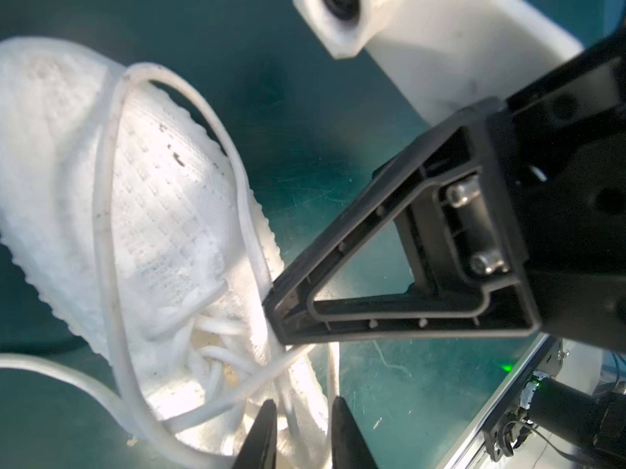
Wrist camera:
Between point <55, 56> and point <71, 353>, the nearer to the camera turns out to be point <55, 56>.
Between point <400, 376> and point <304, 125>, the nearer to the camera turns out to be point <304, 125>.
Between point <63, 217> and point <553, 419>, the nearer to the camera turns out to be point <63, 217>.
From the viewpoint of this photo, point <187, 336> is 0.090 m away.
